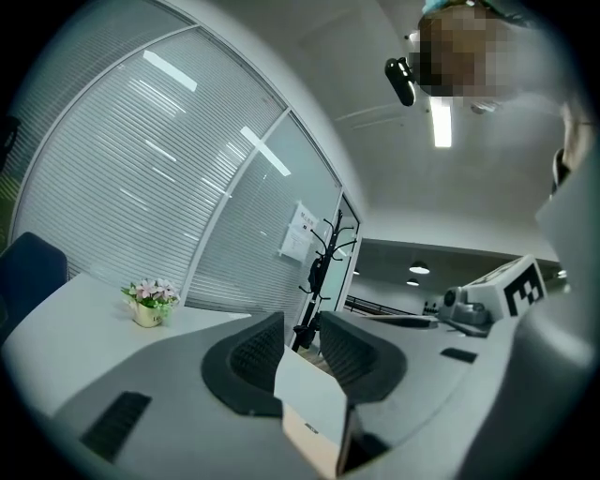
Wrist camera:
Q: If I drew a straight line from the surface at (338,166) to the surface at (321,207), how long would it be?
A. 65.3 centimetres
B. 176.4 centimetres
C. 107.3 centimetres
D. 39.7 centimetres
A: A. 65.3 centimetres
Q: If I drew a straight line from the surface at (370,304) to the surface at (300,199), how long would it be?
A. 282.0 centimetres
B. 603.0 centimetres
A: B. 603.0 centimetres
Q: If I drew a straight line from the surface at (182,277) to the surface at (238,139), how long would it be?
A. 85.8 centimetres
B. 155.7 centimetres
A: A. 85.8 centimetres
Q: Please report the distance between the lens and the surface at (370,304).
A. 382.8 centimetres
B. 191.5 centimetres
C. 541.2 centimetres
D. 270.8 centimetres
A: C. 541.2 centimetres
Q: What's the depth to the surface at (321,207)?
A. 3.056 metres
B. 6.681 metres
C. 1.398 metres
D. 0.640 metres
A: C. 1.398 metres
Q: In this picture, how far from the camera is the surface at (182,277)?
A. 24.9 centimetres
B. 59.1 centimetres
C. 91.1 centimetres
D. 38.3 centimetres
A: B. 59.1 centimetres
